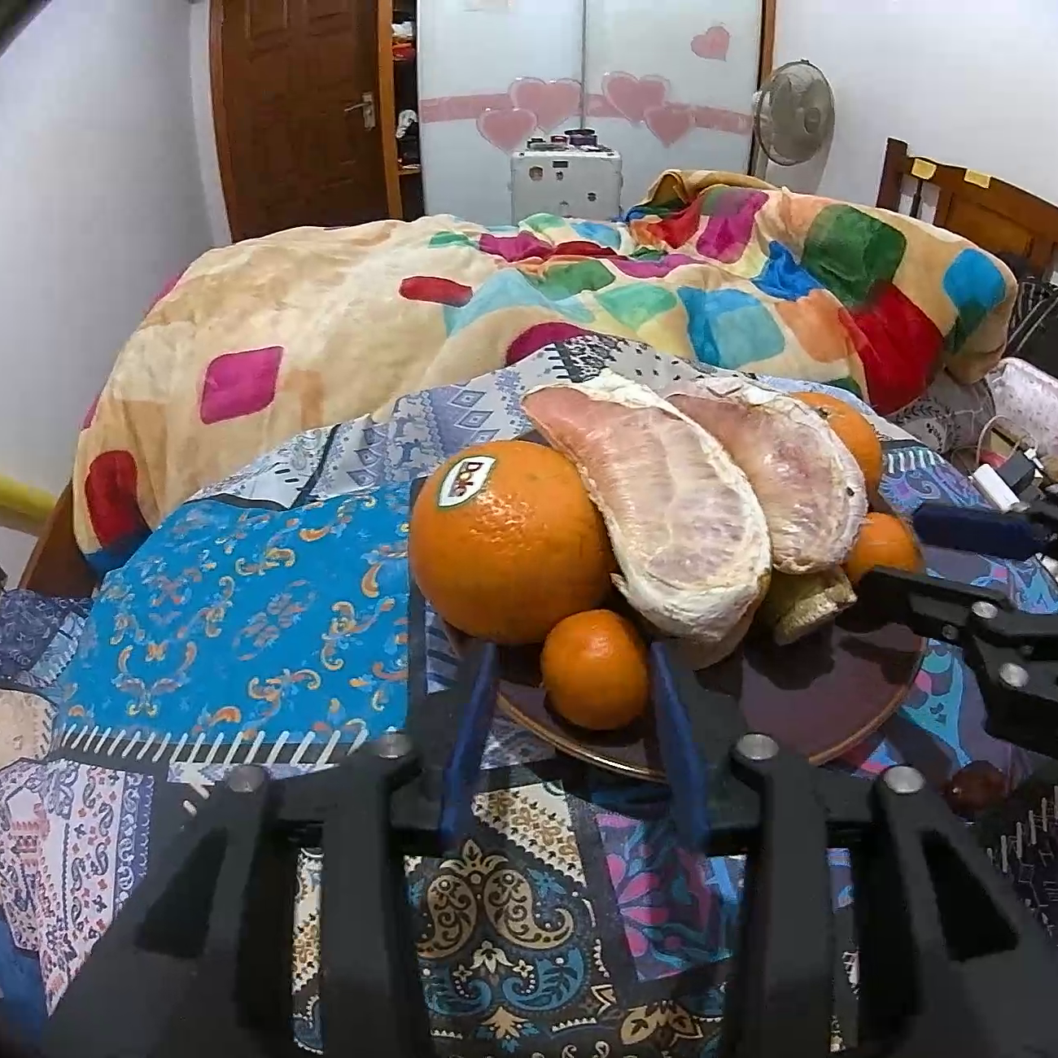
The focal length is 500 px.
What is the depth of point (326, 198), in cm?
178.9
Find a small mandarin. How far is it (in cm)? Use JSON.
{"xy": [596, 668], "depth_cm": 12.3}
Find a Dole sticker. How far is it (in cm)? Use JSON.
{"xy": [466, 482], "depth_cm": 13.7}
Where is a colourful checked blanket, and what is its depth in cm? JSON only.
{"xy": [657, 277], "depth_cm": 55.3}
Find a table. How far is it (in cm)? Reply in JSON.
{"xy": [233, 619], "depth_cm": 17.5}
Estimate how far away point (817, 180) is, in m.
1.417
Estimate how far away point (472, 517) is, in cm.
13.2
